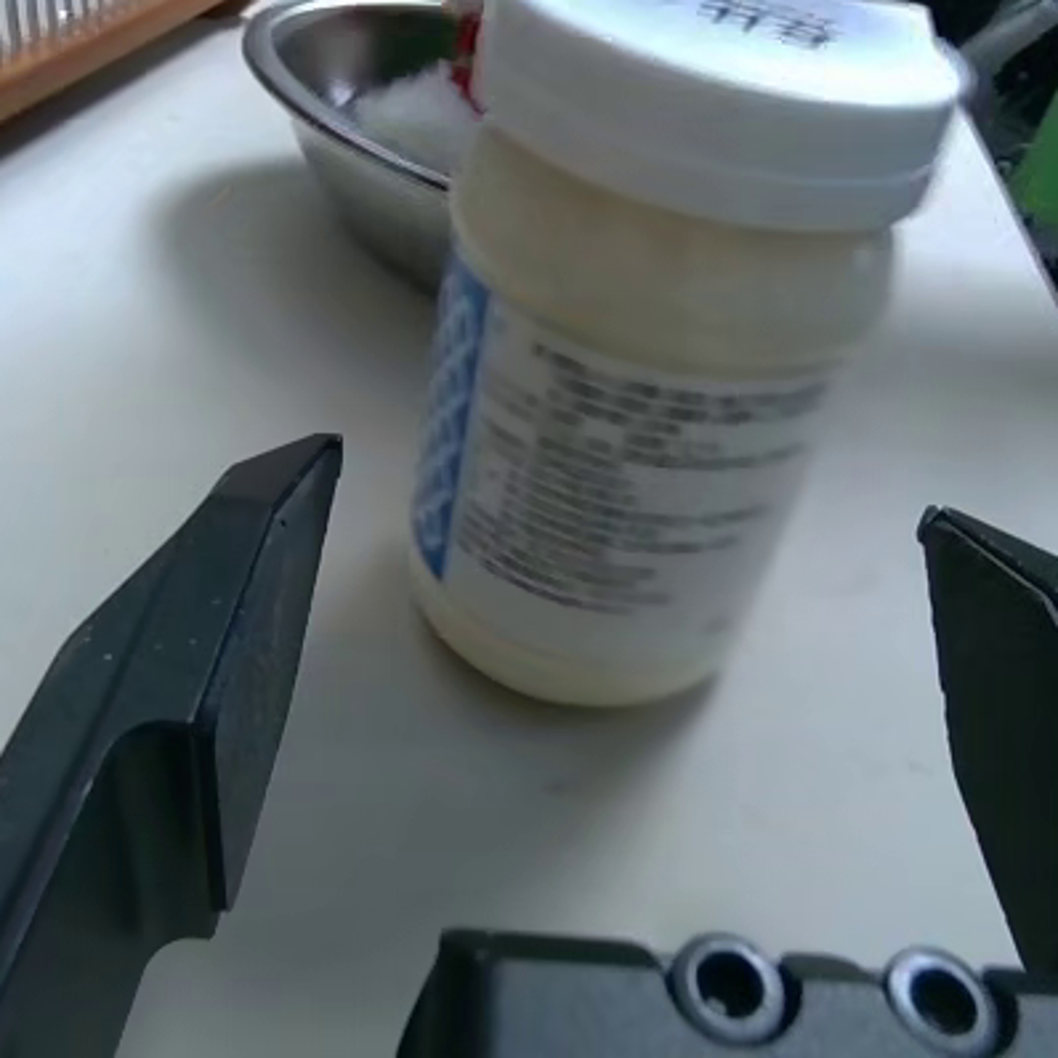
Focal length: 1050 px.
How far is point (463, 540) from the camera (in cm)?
15.1
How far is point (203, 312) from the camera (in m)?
0.230
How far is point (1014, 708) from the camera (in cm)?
8.9
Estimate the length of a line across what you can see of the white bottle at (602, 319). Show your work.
Real size: about 5.1 cm
Edge pixels: (447, 279), (830, 379)
Size in the image = sqrt((830 - 447)^2 + (379 - 279)^2) = 396 px
